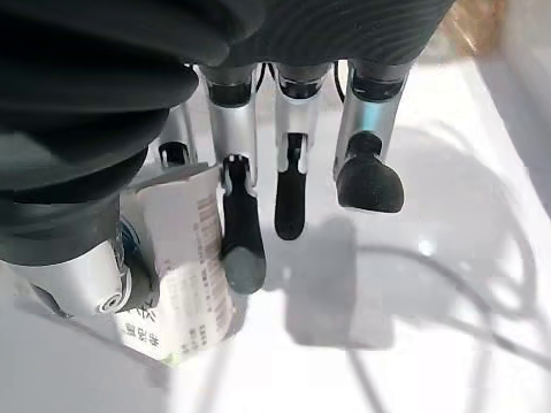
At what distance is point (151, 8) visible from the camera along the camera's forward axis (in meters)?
0.054

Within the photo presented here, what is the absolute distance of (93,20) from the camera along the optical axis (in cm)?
5.0

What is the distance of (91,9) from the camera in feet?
0.162

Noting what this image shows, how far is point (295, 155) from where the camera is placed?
148 mm

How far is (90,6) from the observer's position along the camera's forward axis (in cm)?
4.9

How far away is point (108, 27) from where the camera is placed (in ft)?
0.170
